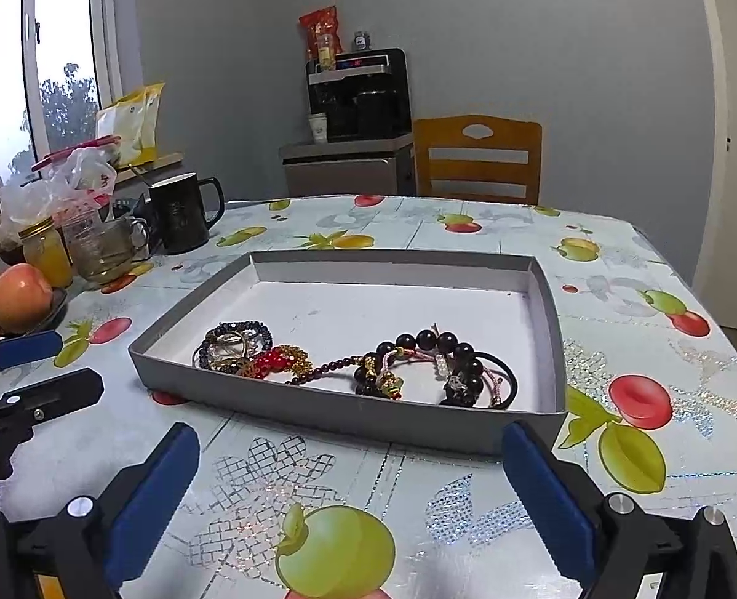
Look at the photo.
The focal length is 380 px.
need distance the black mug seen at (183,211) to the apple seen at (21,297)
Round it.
Roughly 28 centimetres in a straight line.
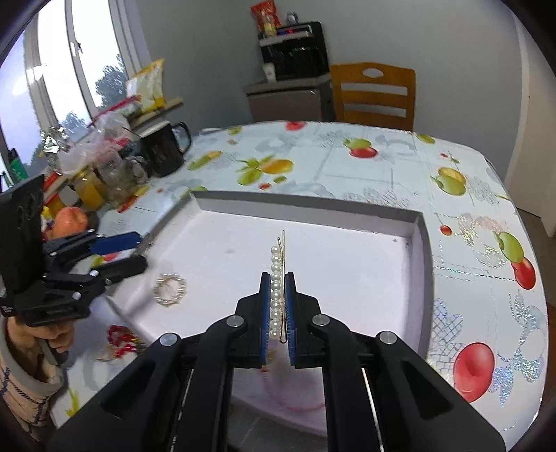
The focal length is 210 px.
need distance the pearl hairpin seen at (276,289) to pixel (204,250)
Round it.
Roughly 16 centimetres in a straight line.
